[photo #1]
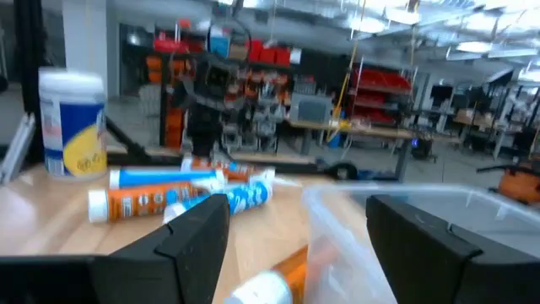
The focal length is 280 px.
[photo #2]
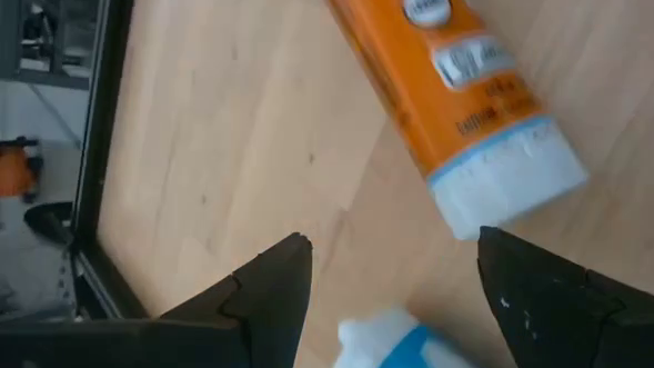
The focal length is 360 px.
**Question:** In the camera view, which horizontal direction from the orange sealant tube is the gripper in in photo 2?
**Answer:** Left

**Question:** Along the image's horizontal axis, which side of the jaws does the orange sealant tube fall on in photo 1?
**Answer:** Left

